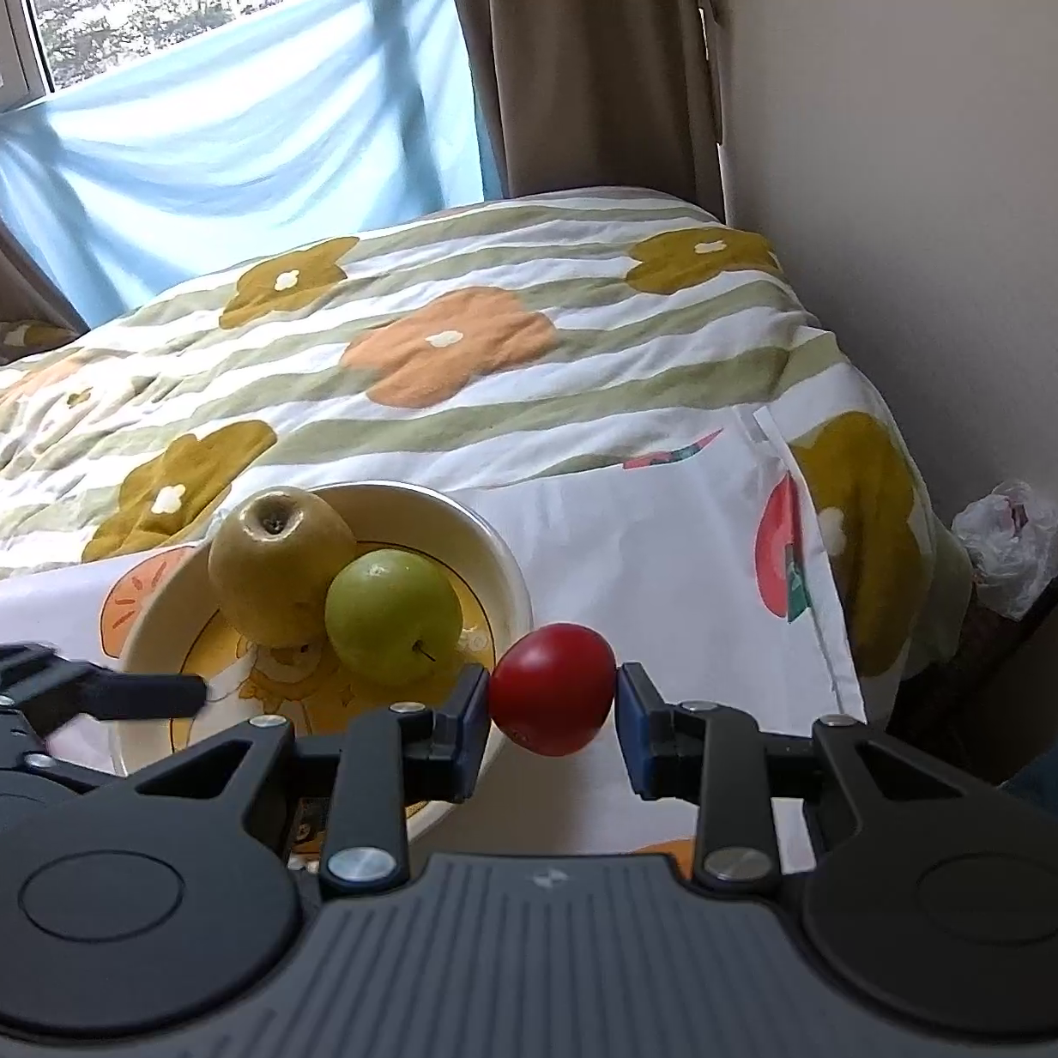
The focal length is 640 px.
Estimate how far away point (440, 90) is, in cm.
121.3
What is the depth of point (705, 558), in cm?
29.2
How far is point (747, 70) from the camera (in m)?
0.93
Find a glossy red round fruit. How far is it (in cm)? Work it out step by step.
Position in the image: (554, 700)
Endpoints: (517, 743), (592, 630)
Size in the image = √((592 - 517)² + (743 - 630)²) = 136 px
Actual size ≈ 3.0 cm
Depth = focal length × actual size / size in the image = 640 × 3.0 / 136 = 14.1 cm
